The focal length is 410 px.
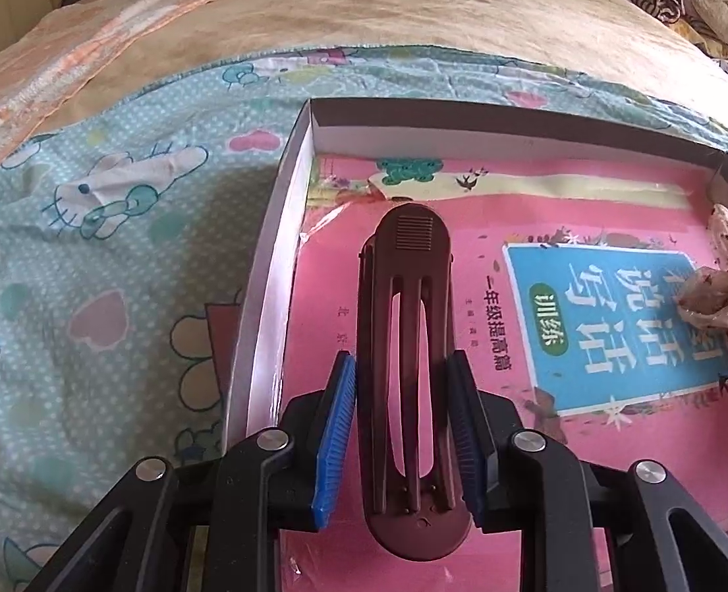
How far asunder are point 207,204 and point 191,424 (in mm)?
113

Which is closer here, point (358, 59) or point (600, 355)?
point (600, 355)

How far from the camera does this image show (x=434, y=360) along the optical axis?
110 millimetres

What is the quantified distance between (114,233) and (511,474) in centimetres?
20.5

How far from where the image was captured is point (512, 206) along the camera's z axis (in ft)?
0.642

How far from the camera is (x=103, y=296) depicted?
162 mm

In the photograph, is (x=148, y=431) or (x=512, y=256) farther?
(x=512, y=256)

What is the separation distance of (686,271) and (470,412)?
0.175 meters

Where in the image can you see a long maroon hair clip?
[406,335]

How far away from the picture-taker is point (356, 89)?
0.271 meters

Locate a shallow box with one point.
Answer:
(268, 269)

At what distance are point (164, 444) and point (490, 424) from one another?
4.41 inches

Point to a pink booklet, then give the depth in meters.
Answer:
(597,322), 0.152 meters

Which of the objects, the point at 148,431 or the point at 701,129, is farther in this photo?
the point at 701,129

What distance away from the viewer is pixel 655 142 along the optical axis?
7.89 inches

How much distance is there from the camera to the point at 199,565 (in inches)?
3.92

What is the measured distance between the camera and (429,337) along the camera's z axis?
112 millimetres

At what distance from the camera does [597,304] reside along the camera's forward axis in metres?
0.156

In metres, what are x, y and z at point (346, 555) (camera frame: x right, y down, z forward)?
(-0.007, 0.080, 0.106)

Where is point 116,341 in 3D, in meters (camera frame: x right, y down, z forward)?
(-0.106, 0.021, 0.150)

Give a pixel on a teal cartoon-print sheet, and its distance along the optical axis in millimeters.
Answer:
[70, 269], 170 millimeters
